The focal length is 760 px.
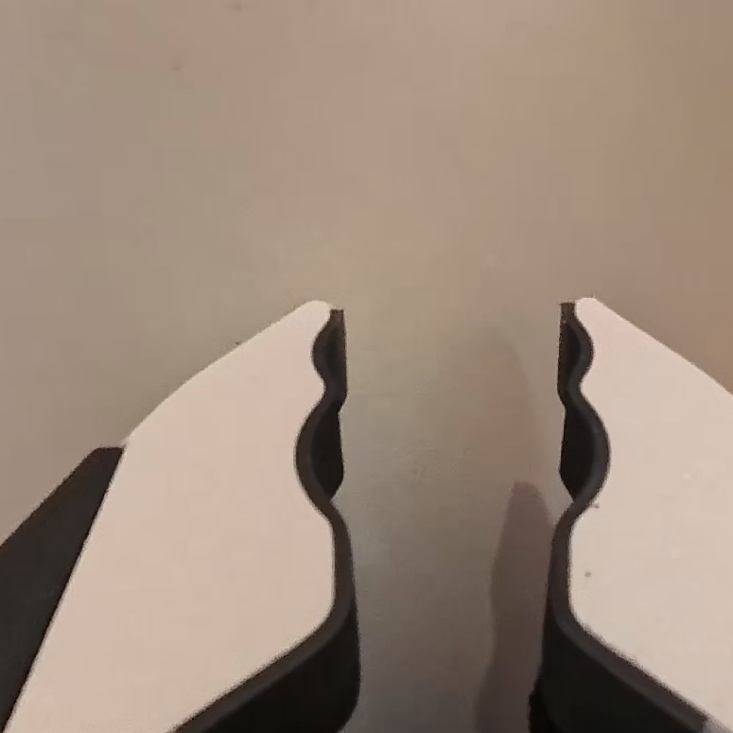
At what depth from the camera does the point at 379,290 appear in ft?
0.612

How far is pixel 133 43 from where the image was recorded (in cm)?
21.2

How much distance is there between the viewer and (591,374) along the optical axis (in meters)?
0.102

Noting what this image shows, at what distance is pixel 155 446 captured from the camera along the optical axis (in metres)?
0.097

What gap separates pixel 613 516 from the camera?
80 millimetres
